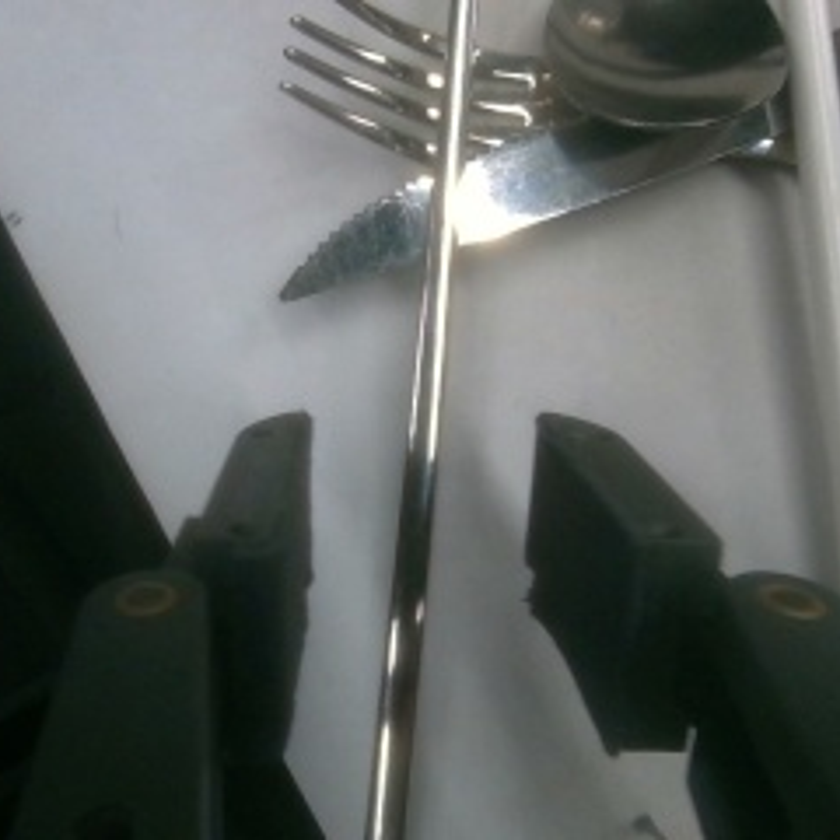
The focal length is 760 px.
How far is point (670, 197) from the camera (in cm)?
12.9
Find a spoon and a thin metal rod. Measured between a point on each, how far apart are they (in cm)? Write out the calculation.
Spoon: pixel (666, 61), depth ≈ 10.7 cm
Thin metal rod: pixel (418, 495), depth ≈ 12.5 cm
Difference across the image ≈ 7.2 cm
Depth difference = 12.5 - 10.7 = 1.8 cm
Distance = √(difference across the image² + depth difference²) = √(7.2² + 1.8²) = 7.4 cm
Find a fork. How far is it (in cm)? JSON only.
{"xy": [519, 106], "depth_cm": 12.9}
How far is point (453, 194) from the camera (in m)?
0.125
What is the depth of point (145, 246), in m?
0.135
